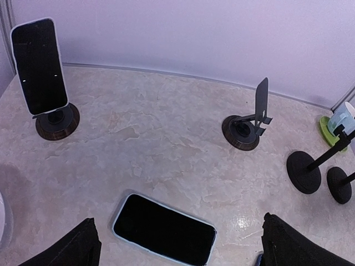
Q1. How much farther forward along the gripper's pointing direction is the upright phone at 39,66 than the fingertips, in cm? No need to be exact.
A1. Something like 19 cm.

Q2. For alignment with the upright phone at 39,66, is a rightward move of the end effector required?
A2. Nope

